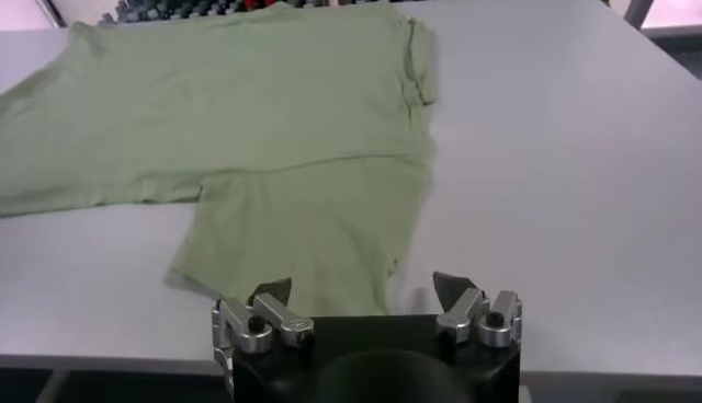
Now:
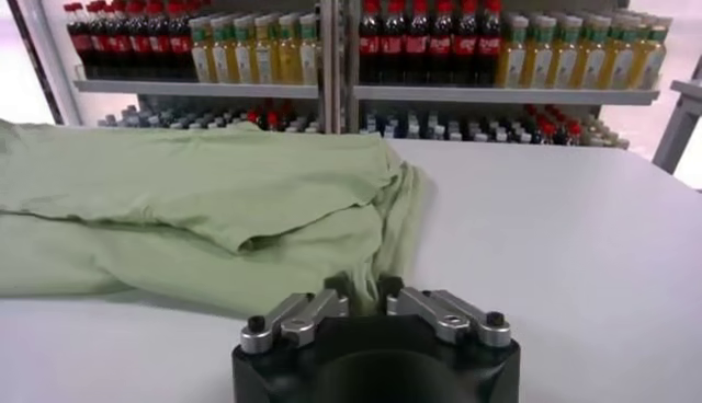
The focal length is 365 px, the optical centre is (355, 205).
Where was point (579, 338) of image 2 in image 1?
[522, 106]
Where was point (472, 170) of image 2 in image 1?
[464, 21]
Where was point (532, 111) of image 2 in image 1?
out of view
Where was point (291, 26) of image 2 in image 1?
out of view
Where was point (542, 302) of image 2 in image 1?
[504, 93]
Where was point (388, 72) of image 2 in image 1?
out of view
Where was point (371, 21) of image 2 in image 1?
out of view
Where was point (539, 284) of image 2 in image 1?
[504, 84]
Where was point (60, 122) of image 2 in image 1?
[64, 26]
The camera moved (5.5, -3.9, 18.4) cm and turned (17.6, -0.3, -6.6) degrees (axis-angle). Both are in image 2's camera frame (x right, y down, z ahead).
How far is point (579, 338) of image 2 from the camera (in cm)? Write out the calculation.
In image 1: (522, 106)
Lens distortion: small
Without the rotation = (522, 106) rotated by (-17.6, 0.3, 6.6) degrees = (524, 239)
Parallax in y = 239 - 338 = -99 px
Pixels from centre = 239 - 205 = 34 px
Depth = (focal length * move down - pixels from centre * move ahead) / parallax = (365 * (-3.9) - 34 * 18.4) / (-99) = (-1423.5 - 625.6) / (-99) = -2049.1 / (-99) = 20.7 cm
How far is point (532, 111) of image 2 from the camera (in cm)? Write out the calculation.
In image 1: out of view, so can't triangulate
Estimated depth ≈ 126.7 cm
